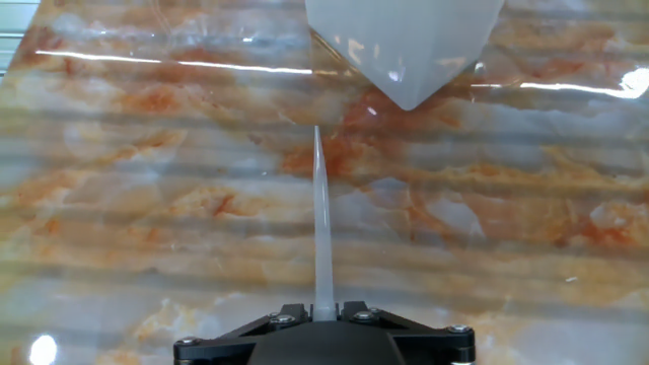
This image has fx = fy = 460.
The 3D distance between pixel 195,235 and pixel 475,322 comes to seven inches.
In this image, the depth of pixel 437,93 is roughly fourteen inches.
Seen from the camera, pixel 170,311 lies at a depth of eleven inches.
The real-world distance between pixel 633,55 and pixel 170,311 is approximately fifteen inches.
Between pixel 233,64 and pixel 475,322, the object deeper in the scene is pixel 233,64.
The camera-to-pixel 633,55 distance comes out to fourteen inches.
